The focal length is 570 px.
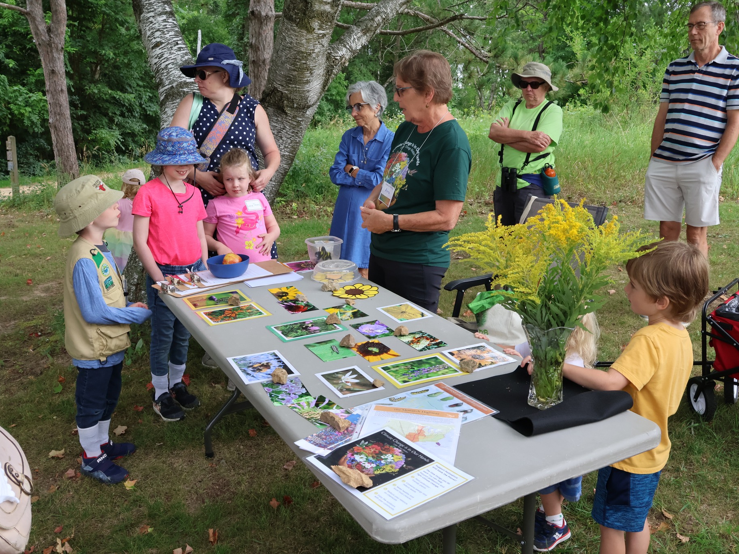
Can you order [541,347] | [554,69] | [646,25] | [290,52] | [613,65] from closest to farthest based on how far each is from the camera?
1. [541,347]
2. [290,52]
3. [613,65]
4. [646,25]
5. [554,69]

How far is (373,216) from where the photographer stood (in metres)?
2.79

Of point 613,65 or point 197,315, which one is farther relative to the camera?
point 613,65

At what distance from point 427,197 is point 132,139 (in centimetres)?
2154

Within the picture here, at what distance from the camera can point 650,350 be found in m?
1.82

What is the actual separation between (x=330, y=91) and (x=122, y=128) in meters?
9.92

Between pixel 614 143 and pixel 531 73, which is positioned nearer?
pixel 531 73

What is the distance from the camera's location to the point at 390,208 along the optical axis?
2879 millimetres

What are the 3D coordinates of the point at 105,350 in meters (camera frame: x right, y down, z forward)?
(-1.26, 0.35, 2.74)

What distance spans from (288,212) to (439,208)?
6427 millimetres

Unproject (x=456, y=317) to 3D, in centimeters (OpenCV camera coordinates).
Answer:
(55, 26, 362)

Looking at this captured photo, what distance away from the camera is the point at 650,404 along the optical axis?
188 cm

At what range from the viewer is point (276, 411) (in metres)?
1.75

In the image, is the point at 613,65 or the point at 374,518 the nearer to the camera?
the point at 374,518

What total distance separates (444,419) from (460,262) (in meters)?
5.05

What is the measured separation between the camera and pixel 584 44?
18.5 meters

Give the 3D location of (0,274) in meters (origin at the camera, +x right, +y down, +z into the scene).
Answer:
(-4.22, -0.03, 6.56)

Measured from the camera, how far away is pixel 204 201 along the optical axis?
3578 millimetres

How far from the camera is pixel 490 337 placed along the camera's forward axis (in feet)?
10.0

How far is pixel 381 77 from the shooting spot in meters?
28.4

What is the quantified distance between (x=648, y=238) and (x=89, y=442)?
8.96 ft

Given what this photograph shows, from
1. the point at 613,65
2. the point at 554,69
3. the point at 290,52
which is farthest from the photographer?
the point at 554,69

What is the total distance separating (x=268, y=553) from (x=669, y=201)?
403 cm
